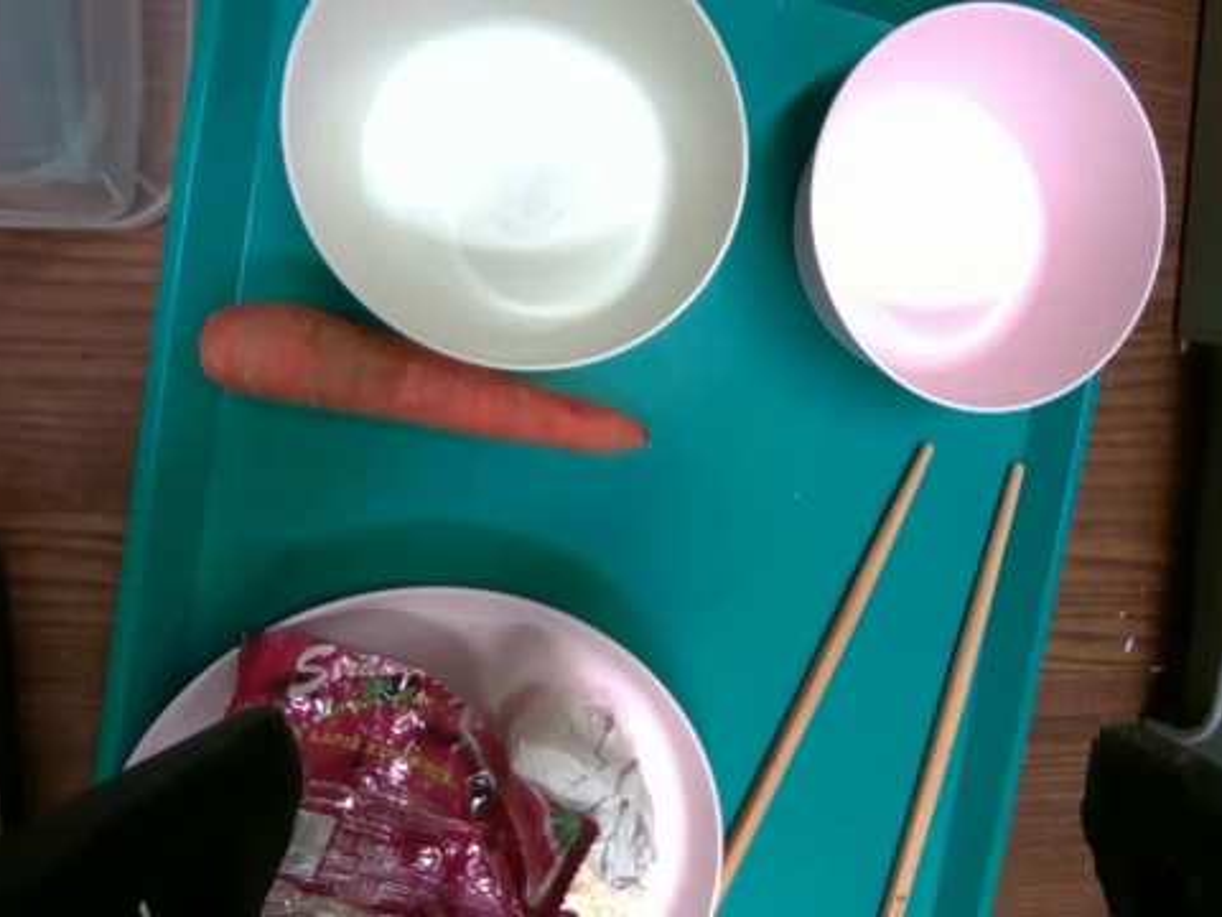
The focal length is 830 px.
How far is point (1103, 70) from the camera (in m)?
0.249
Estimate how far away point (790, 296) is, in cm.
28.2
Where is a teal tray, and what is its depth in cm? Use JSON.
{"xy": [688, 538], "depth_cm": 28.2}
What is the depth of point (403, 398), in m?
0.235
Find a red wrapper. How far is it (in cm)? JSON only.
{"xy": [428, 839], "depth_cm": 24.5}
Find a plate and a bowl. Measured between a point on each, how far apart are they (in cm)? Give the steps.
Plate: at (492, 640), depth: about 25.8 cm
Bowl: at (520, 136), depth: about 24.8 cm
Offset in the image plane: about 15.4 cm
Depth offset = 25.8 - 24.8 = 1.0 cm
Distance = sqrt(offset in the image plane^2 + depth offset^2) = sqrt(15.4^2 + 1.0^2) = 15.4 cm
